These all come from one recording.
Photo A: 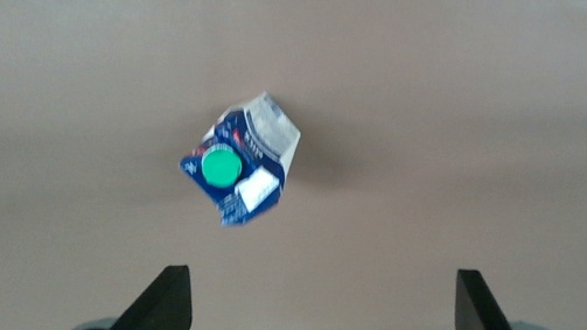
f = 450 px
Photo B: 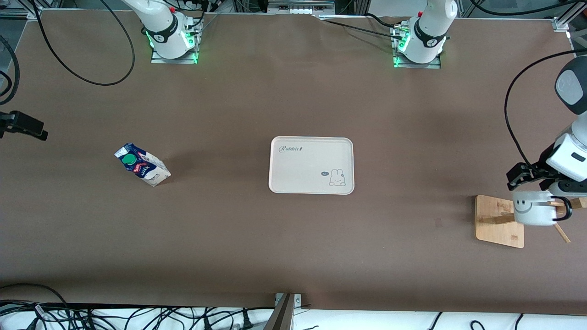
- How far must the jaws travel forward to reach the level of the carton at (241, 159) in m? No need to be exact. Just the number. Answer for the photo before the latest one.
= 0.23
